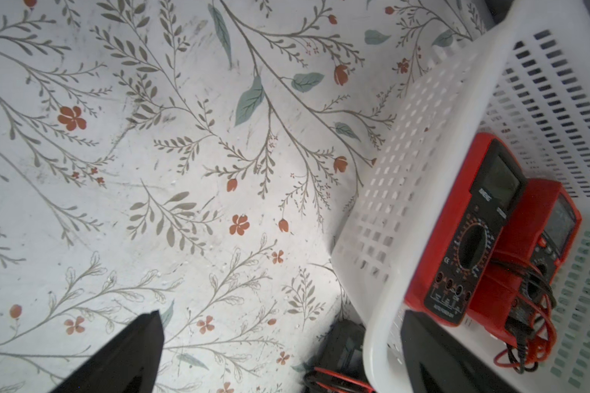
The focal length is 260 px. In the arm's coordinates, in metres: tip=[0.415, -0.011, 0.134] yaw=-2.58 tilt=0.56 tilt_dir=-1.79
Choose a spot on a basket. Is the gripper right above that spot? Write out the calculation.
Basket: pixel (534, 81)
Going straight down, the gripper lands at: (218, 237)
Error right in the image: about 0.248 m
Error up in the image: about 0.117 m
Image right, in the arm's axes = (cos(yaw), sin(yaw)) = (cos(-2.58), sin(-2.58)) = (-0.846, -0.533)
Image up, in the arm's axes = (-sin(yaw), cos(yaw)) = (0.533, -0.846)
Move = error right * image right + error up * image up = 0.248 * (-0.846, -0.533) + 0.117 * (0.533, -0.846) = (-0.147, -0.231) m
Goal = tip + move = (0.415, -0.011) + (-0.147, -0.231) = (0.268, -0.242) m
Length of the move = sqrt((-0.147)^2 + (-0.231)^2) = 0.274 m
Lined up (within 0.02 m)? 0.274 >= 0.02, so no
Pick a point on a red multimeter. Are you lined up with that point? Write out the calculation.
Red multimeter: pixel (536, 236)
Going straight down, the gripper lands at: (218, 237)
Error right in the image: about 0.326 m
Error up in the image: about -0.022 m
Image right, in the arm's axes = (cos(yaw), sin(yaw)) = (cos(-2.58), sin(-2.58)) = (-0.846, -0.533)
Image up, in the arm's axes = (-sin(yaw), cos(yaw)) = (0.533, -0.846)
Move = error right * image right + error up * image up = 0.326 * (-0.846, -0.533) + (-0.022) * (0.533, -0.846) = (-0.288, -0.155) m
Goal = tip + move = (0.415, -0.011) + (-0.288, -0.155) = (0.127, -0.166) m
Length of the move = sqrt((-0.288)^2 + (-0.155)^2) = 0.327 m
Lined up (within 0.02 m)? 0.327 >= 0.02, so no
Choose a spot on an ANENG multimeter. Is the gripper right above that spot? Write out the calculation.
ANENG multimeter: pixel (488, 186)
Going straight down, the gripper lands at: (218, 237)
Error right in the image: about 0.267 m
Error up in the image: about 0.030 m
Image right, in the arm's axes = (cos(yaw), sin(yaw)) = (cos(-2.58), sin(-2.58)) = (-0.846, -0.533)
Image up, in the arm's axes = (-sin(yaw), cos(yaw)) = (0.533, -0.846)
Move = error right * image right + error up * image up = 0.267 * (-0.846, -0.533) + 0.030 * (0.533, -0.846) = (-0.210, -0.168) m
Goal = tip + move = (0.415, -0.011) + (-0.210, -0.168) = (0.205, -0.179) m
Length of the move = sqrt((-0.210)^2 + (-0.168)^2) = 0.269 m
Lined up (within 0.02 m)? 0.269 >= 0.02, so no
